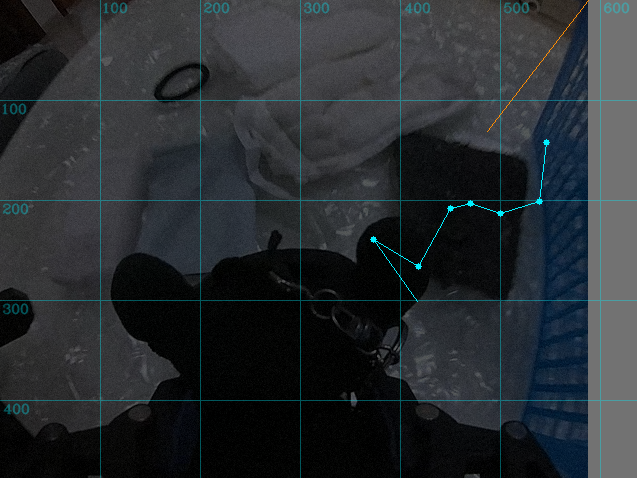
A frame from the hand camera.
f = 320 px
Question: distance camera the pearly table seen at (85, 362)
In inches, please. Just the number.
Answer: 6.1

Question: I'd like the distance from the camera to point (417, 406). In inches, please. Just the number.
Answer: 3.0

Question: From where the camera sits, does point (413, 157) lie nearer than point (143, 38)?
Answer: Yes.

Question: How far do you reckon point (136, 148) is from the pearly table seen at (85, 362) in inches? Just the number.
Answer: 5.6

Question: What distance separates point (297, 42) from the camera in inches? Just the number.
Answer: 7.6

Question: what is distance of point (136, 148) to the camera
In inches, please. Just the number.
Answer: 7.3

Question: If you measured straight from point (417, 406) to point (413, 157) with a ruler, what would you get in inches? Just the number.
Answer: 5.2

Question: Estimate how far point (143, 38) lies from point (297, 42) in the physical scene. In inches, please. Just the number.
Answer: 8.7

